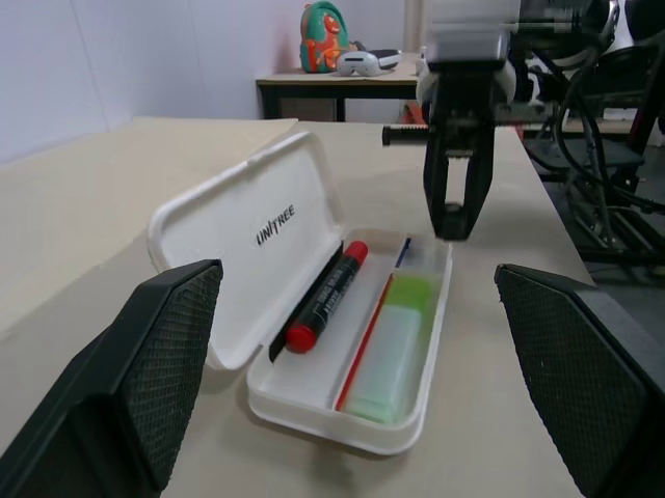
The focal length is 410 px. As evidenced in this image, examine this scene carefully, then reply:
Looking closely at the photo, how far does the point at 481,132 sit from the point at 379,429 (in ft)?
0.60

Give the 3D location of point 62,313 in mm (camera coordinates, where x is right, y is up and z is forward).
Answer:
(-193, -44, 293)

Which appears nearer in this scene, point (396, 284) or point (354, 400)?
point (354, 400)

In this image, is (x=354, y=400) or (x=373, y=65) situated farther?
(x=373, y=65)

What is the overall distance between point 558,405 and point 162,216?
15.7 centimetres

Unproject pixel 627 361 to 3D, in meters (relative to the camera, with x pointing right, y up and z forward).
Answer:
(0.044, -0.016, 0.061)

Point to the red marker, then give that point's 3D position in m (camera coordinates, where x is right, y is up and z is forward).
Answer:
(322,297), at (-0.006, -0.029, 0.265)

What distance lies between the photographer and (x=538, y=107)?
0.850ft

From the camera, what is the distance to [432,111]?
0.833 ft

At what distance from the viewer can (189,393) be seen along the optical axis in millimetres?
80

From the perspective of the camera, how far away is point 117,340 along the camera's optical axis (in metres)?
0.06

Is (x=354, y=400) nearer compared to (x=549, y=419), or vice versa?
(x=549, y=419)

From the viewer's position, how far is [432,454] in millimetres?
186

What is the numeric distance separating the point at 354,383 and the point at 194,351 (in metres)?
0.15

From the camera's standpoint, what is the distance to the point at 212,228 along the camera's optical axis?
8.14 inches

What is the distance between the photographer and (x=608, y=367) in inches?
2.48

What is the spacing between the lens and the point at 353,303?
28.1 cm

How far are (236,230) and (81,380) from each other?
0.17 metres
